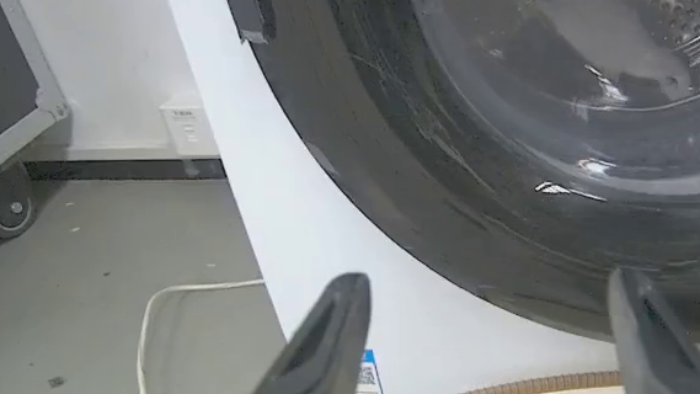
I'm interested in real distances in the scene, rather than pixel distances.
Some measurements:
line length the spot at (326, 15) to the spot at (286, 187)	0.149 metres.
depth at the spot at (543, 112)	0.416 metres.
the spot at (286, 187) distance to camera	0.479 metres.
